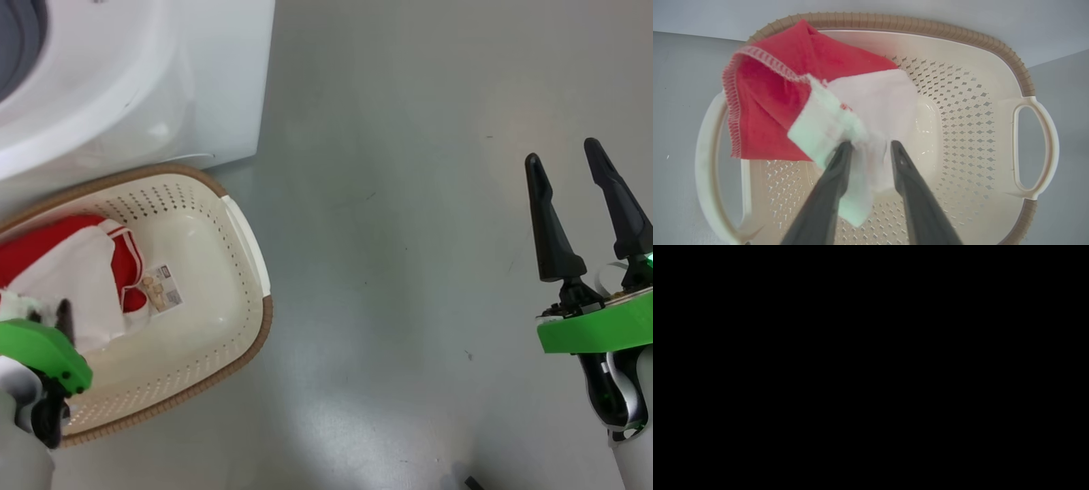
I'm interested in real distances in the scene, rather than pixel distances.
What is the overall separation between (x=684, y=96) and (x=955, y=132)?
13.92 inches

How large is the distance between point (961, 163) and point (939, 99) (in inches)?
3.49

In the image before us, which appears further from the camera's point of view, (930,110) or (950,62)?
(930,110)

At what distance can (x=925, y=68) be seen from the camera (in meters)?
0.20

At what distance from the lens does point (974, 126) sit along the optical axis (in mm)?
199

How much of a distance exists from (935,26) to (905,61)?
4.8 centimetres

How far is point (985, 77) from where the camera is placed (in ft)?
0.57

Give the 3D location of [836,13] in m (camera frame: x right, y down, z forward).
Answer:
(-0.028, -0.087, 0.137)

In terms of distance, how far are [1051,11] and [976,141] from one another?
0.14 meters

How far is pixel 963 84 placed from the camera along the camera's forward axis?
0.643ft

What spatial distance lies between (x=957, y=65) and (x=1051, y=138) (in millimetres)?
107

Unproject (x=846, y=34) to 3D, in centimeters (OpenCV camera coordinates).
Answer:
(-2.1, -7.5, 14.8)

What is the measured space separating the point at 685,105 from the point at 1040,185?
39.6 cm

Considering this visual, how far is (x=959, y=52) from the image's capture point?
0.558 ft

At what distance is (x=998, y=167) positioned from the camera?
17.5cm

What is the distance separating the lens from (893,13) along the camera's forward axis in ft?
0.48

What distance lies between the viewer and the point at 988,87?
0.18m

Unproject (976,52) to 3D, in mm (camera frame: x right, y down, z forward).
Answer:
(105, -66, 164)

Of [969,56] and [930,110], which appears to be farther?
[930,110]

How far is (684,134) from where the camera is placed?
202 millimetres

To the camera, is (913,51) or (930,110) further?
(930,110)
